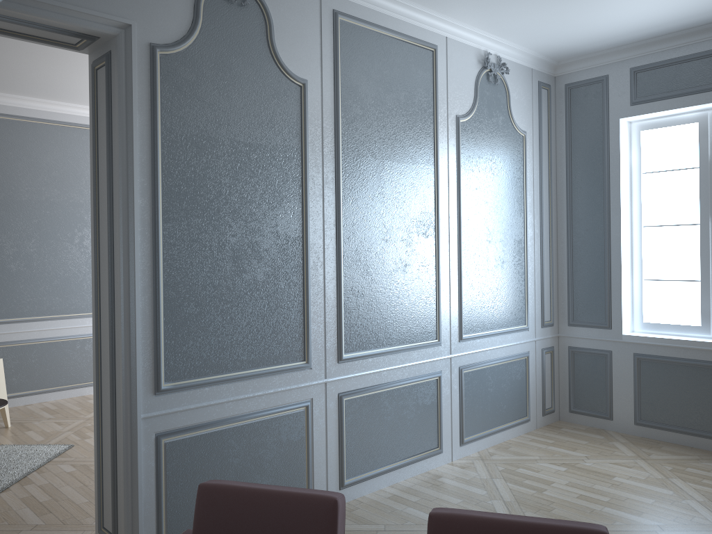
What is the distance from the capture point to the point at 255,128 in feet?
9.43

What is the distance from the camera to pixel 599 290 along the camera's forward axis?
4.53 meters

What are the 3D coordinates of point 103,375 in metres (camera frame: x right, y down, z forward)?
(-1.06, 0.50, 2.58)

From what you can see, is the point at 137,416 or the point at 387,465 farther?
the point at 387,465

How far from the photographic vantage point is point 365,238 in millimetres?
3357

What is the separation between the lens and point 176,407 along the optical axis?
259 centimetres

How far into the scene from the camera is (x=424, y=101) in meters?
3.71

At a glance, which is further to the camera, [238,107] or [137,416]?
[238,107]

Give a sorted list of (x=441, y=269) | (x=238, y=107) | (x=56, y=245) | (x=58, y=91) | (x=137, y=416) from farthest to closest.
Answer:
(x=56, y=245) > (x=58, y=91) > (x=441, y=269) > (x=238, y=107) > (x=137, y=416)

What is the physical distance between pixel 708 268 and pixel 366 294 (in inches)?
96.3

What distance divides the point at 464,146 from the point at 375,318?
1339 millimetres

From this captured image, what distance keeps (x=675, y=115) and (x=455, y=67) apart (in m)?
1.66

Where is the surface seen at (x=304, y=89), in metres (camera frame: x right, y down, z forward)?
(-0.25, -0.83, 3.06)

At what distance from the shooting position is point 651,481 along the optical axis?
3.49 m

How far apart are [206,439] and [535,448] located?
2382mm

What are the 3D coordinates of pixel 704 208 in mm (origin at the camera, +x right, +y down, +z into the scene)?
(2354, -324, 4162)

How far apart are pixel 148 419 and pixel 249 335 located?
1.88 ft

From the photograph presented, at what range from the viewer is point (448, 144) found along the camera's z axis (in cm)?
386

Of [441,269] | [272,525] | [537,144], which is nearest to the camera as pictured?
[272,525]

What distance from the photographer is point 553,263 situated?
4735 millimetres

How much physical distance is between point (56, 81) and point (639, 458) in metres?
5.13

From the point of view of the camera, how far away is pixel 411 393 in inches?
142

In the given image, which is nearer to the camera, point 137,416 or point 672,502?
point 137,416
